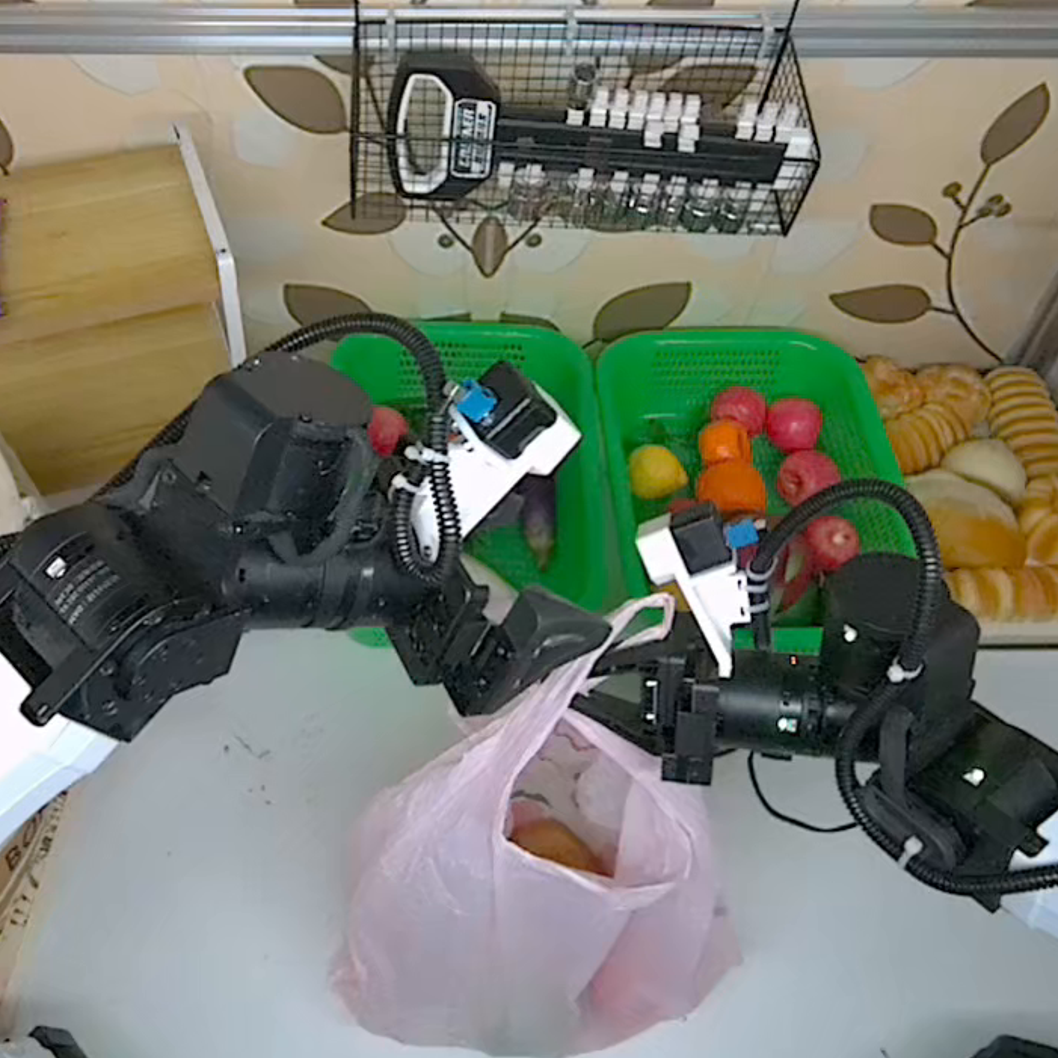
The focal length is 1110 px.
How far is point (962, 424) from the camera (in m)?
1.124
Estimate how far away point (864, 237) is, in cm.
110.7
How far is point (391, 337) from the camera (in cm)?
51.4
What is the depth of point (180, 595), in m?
0.417
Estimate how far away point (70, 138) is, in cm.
102.6
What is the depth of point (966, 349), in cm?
122.1
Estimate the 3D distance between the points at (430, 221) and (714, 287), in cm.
30.7
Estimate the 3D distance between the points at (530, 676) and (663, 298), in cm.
73.2
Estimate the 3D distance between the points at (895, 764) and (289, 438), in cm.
35.7
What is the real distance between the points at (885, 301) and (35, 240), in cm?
84.9
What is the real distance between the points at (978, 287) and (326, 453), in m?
0.970
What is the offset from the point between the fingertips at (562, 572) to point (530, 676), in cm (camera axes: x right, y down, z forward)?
-2.2, 4.7, -5.3
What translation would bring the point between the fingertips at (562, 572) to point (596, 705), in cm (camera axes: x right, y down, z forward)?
2.9, 8.3, 6.9
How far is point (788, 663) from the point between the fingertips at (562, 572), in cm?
14.8
